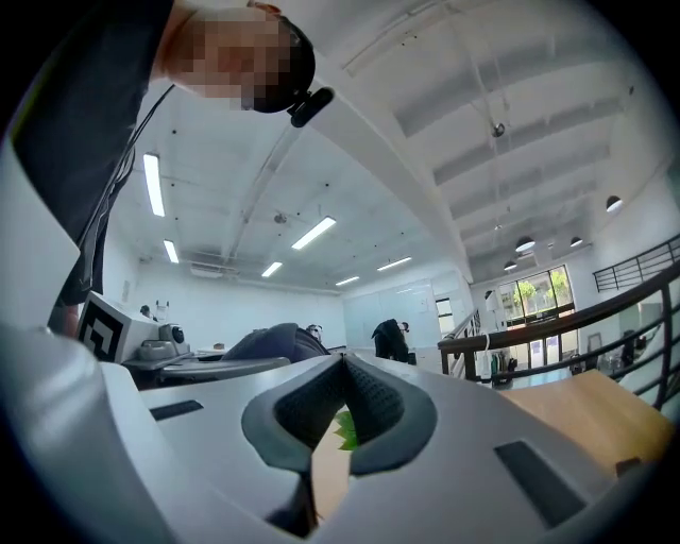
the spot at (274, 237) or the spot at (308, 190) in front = spot at (308, 190)
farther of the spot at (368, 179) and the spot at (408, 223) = spot at (408, 223)
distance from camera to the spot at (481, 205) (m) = 3.01
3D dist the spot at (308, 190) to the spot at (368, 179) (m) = 1.13
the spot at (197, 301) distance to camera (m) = 3.64
